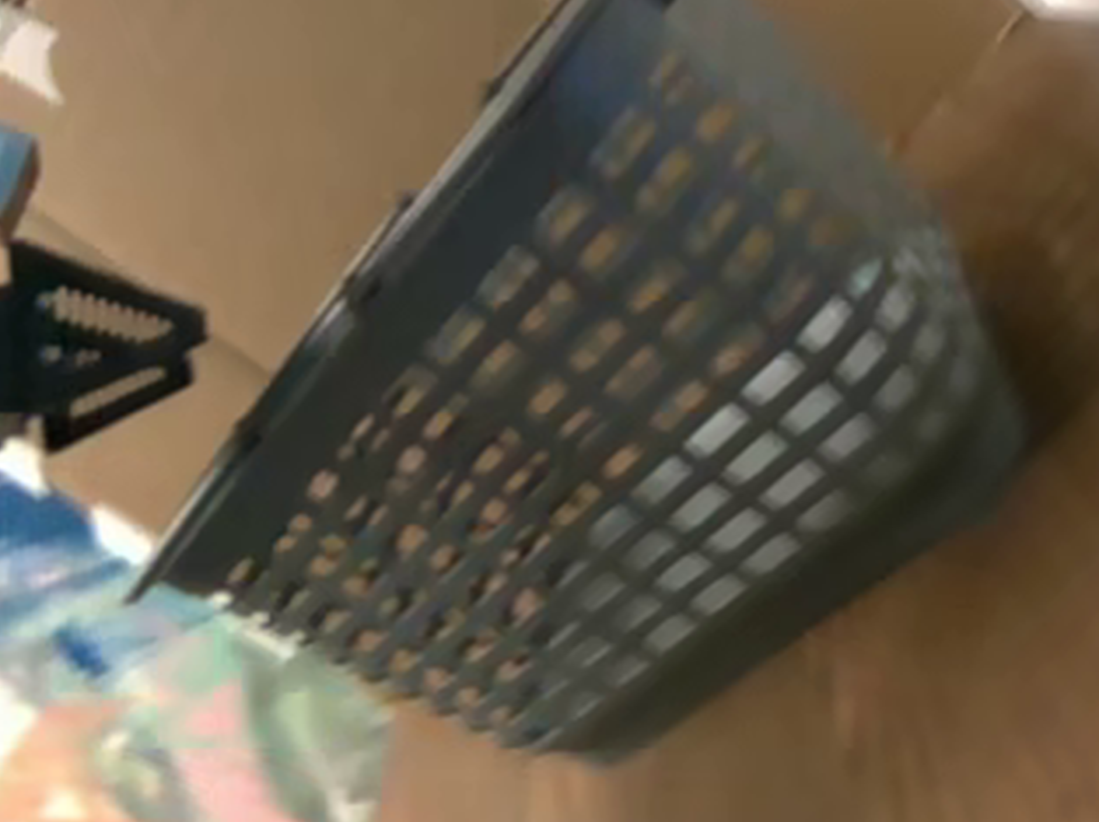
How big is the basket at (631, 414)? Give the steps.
Real size ≈ 36.0 cm
Edges: (425, 700), (863, 137)
Size in the image = √((863 − 425)² + (700 − 137)²) = 713 px
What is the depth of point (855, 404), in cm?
47.8
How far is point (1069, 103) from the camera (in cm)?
69.2
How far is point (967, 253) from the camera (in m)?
0.683
